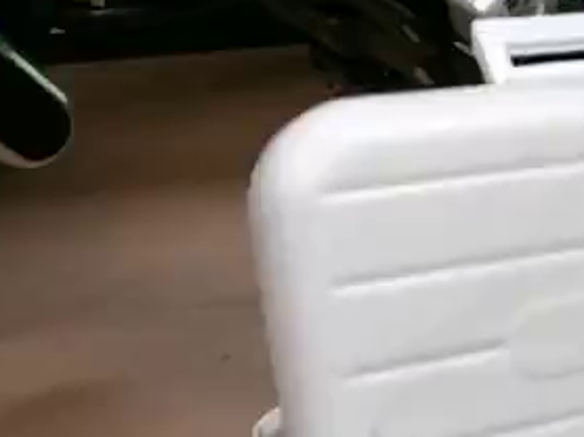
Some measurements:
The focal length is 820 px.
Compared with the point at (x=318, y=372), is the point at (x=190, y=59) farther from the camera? yes
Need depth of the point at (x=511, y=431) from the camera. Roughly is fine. 104 mm
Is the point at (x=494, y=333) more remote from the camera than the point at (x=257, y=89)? no
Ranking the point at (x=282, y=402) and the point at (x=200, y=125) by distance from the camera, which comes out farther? the point at (x=200, y=125)
